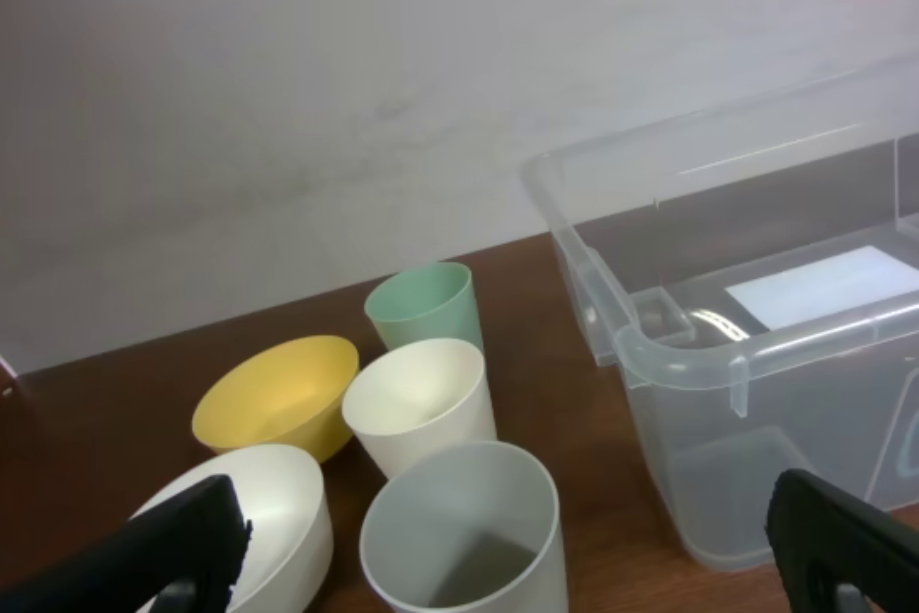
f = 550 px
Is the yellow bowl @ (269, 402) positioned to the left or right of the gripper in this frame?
Left
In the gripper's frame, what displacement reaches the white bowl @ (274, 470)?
Left: 0.141 metres; down: 0.158 metres; forward: 0.180 metres
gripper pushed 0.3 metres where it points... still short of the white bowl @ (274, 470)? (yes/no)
No
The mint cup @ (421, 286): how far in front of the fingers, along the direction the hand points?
0.296 metres
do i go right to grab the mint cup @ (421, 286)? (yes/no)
No
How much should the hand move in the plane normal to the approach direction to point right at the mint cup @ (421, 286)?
Left: 0.066 metres; down: 0.091 metres
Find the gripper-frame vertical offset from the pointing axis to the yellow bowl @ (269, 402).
Down: 0.183 metres
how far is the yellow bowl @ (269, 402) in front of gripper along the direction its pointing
0.282 metres
